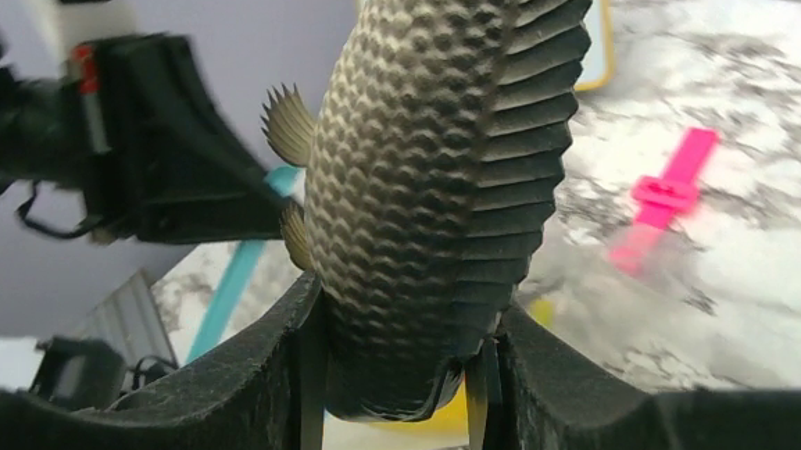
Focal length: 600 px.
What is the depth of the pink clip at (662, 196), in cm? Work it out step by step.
Actual size ≈ 4.5 cm
Opposite edges: (640, 178), (682, 213)
Apparent size = √((682 - 640)² + (213 - 178)²) = 55 px
Distance from the camera = focal length · actual size / apparent size = 600 · 4.5 / 55 = 49.1 cm
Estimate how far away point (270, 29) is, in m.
0.767
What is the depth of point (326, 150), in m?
0.107
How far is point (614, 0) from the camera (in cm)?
72.5
